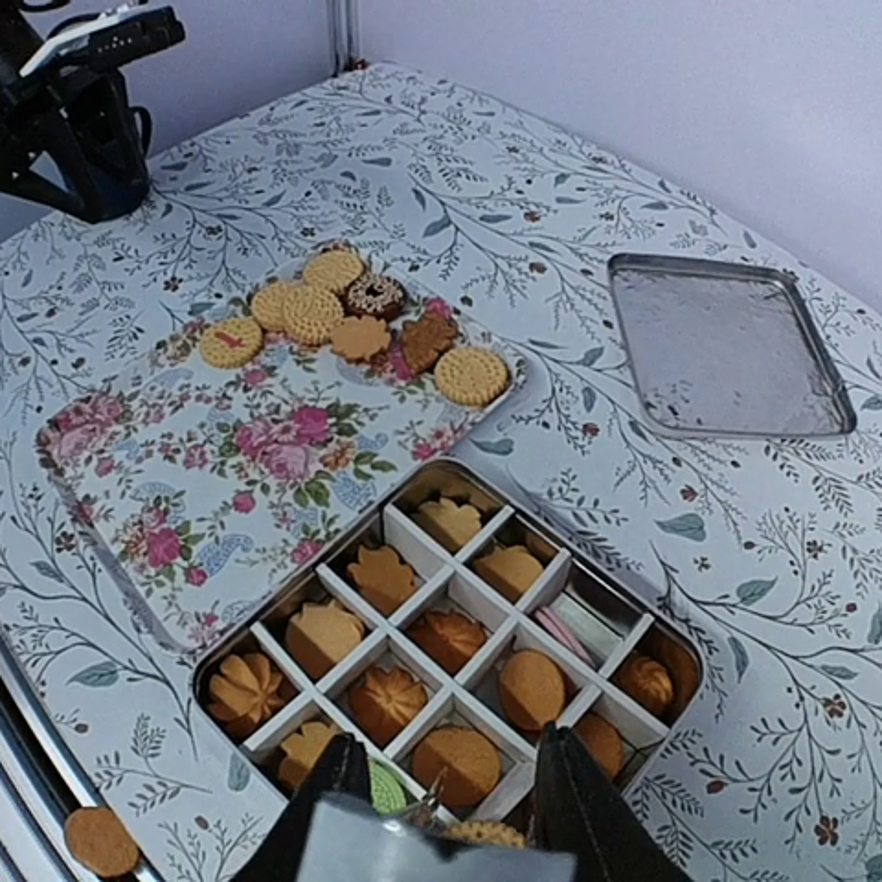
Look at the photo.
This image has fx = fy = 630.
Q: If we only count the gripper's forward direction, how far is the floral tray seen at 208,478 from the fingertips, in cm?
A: 26.5
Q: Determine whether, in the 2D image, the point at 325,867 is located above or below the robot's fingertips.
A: below
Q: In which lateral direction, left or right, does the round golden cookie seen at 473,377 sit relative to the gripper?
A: right
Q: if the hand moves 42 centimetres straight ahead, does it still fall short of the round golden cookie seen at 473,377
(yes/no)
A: no
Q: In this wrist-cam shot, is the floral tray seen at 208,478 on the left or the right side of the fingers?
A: left
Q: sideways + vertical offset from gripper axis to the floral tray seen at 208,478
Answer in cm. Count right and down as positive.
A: [-14.8, 9.5]
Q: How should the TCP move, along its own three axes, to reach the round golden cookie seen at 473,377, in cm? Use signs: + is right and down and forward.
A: [1.9, 5.3, 32.8]
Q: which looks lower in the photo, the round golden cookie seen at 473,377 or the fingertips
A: the fingertips
